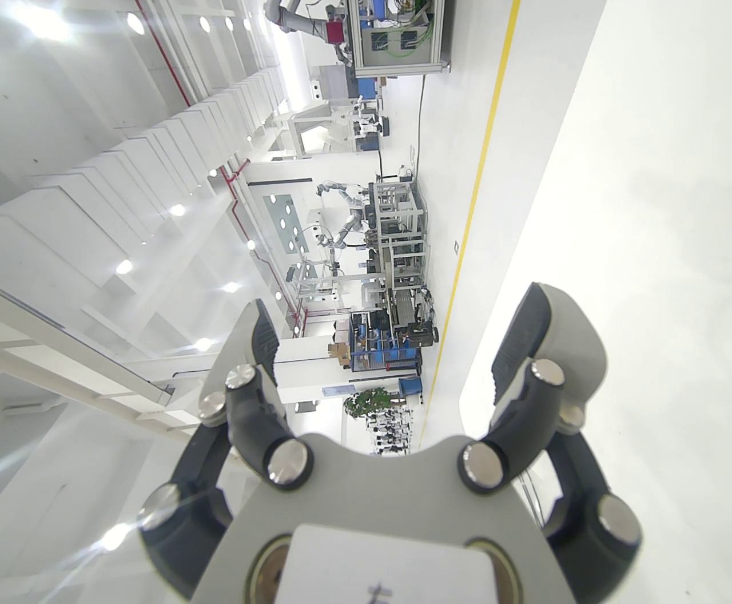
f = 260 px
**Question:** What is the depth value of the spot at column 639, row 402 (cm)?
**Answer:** It's roughly 22.6 centimetres from the lens.

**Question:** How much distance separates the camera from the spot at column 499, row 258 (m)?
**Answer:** Depth: 1.893 metres.

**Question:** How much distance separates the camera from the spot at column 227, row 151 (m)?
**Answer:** Around 4.257 metres.

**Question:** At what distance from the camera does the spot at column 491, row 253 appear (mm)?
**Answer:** It's about 2023 millimetres away.

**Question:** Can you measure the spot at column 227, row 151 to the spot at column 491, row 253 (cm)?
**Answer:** Straight line: 459.6 centimetres.

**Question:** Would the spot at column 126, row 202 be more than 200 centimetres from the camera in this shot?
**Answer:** yes

